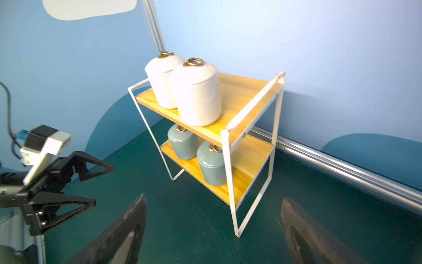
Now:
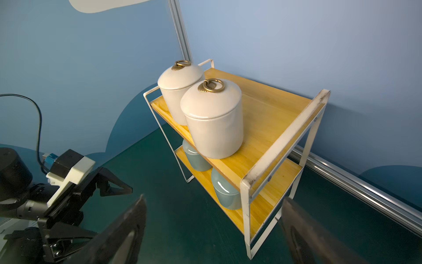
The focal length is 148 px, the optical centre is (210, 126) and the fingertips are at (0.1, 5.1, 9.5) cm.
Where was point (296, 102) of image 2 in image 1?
[261, 84]
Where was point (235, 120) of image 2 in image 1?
[213, 89]
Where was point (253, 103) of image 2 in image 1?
[228, 88]
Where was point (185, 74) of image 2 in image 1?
[169, 61]
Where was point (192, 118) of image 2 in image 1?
[179, 86]
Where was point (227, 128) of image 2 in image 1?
[208, 95]
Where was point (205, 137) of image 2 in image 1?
[190, 103]
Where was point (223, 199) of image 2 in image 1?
[209, 175]
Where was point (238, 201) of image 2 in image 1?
[222, 174]
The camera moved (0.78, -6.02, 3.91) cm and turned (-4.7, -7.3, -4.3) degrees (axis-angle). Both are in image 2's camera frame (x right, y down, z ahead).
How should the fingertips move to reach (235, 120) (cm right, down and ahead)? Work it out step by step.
In image 1: (213, 89)
Lens distortion: small, but non-square pixels can throw off triangulation
Depth by eye ≈ 16.9 cm
Right of the camera = (x - centre x) × depth / focal length = (235 - 210) × 16.9 / 148 = 2.9 cm
Down from the camera = (y - centre y) × depth / focal length = (120 - 126) × 16.9 / 148 = -0.7 cm
From the fingertips = (right, down, depth) - fingertips = (2.9, -0.7, 16.9) - (0.1, 5.1, 9.5) = (2.8, -5.8, 7.4) cm
Would closing now pinch that exact spot? no
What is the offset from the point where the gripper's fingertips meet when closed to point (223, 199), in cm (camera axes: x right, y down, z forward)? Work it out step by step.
In image 1: (209, 175)
Lens distortion: small
Without the rotation = (209, 175) rotated by (4.7, 7.3, 4.3) degrees = (225, 163)
Disparity in y = 163 - 199 = -36 px
Pixels from centre = 163 - 126 = 37 px
Depth = (focal length × move down - pixels from centre × move ahead) / disparity = (148 × (-6.02) - 37 × 3.91) / (-36) = (-890.96 - 144.67) / (-36) = -1035.63 / (-36) = 28.8 cm
Right of the camera ≈ 2.6 cm
Down from the camera ≈ 13.4 cm
From the fingertips = (right, down, depth) - fingertips = (2.6, 13.4, 28.8) - (0.1, 5.1, 9.5) = (2.5, 8.3, 19.3) cm
Would closing now pinch that exact spot? no
